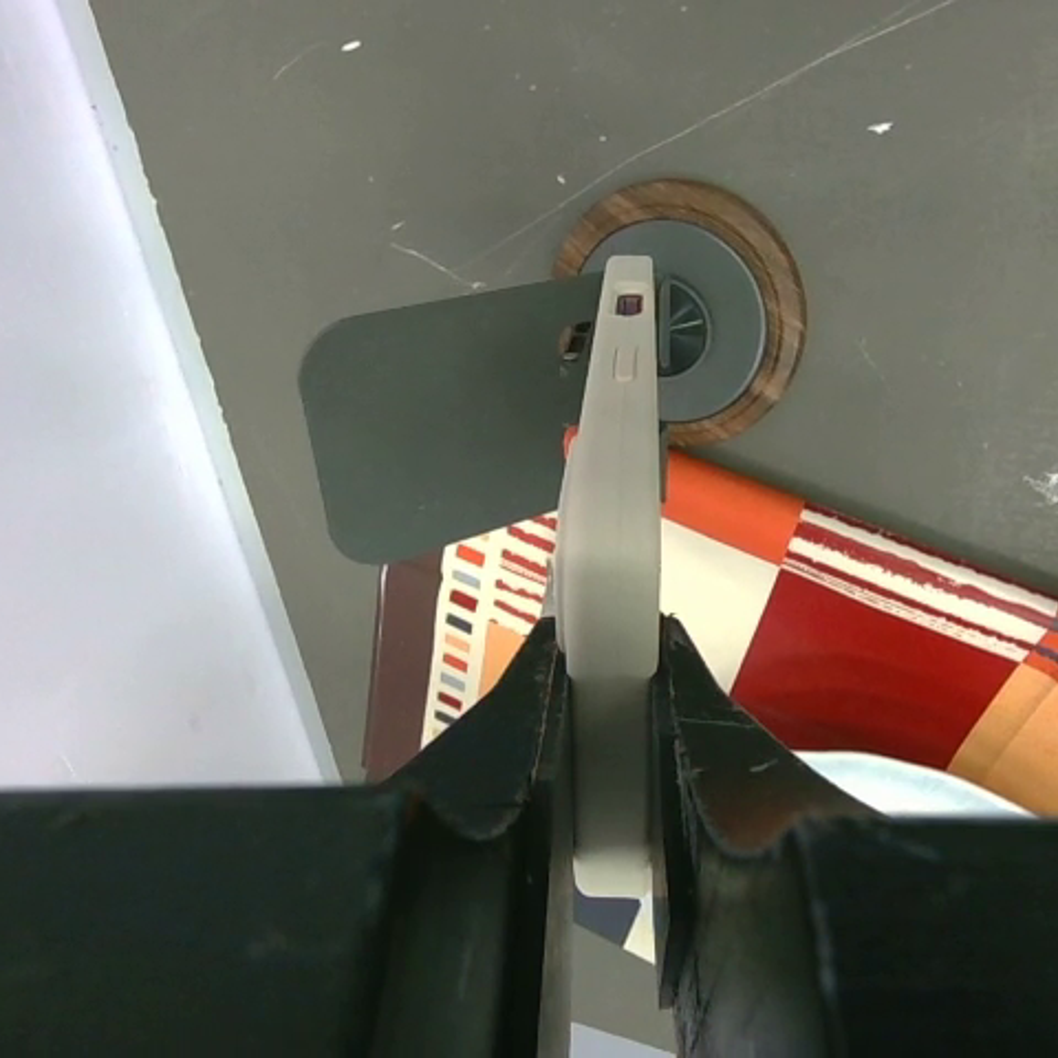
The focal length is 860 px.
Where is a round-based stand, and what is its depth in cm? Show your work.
Position in the image: (730, 300)
Endpoints: (621, 190), (772, 404)
Apparent span = sqrt((772 - 621)^2 + (404 - 190)^2) = 262 px
Real span ≈ 8.9 cm
Depth = focal length * real span / apparent span = 860 * 8.9 / 262 = 29.2 cm
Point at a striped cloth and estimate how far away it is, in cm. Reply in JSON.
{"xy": [889, 662], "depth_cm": 33.5}
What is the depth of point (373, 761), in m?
0.497
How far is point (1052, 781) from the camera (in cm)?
33.1
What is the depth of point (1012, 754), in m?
0.332
